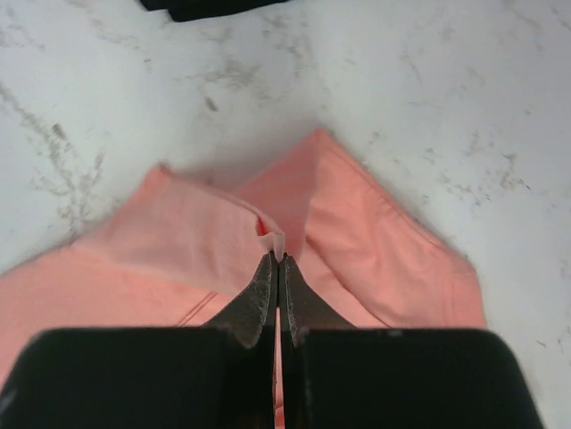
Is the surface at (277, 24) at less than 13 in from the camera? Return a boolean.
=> true
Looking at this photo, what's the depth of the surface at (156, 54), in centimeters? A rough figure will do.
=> 25 cm
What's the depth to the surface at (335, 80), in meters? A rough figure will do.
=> 0.24 m
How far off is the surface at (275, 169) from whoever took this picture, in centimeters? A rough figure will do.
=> 26 cm
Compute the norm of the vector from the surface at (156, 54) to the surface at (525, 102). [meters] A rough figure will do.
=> 0.26 m
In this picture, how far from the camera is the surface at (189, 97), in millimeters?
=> 258 mm
